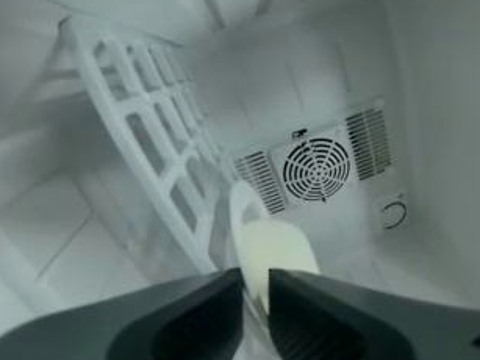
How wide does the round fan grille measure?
7.9 centimeters

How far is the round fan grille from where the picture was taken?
26.4 centimeters

